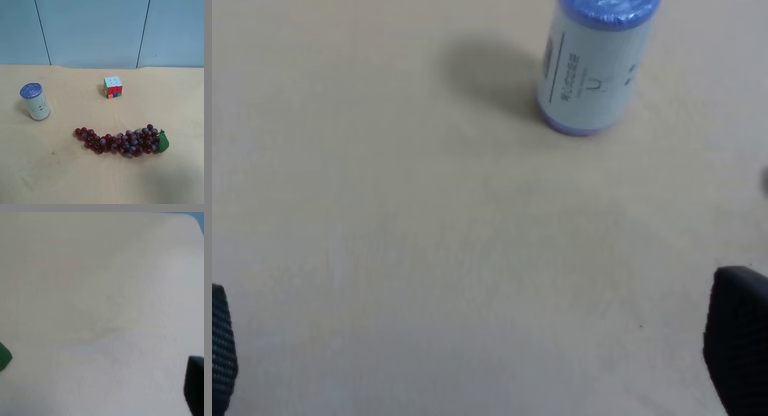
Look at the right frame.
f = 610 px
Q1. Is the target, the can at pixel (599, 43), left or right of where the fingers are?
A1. I'm going with right.

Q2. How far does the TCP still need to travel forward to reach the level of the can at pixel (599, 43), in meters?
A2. Looks like 0.277m.

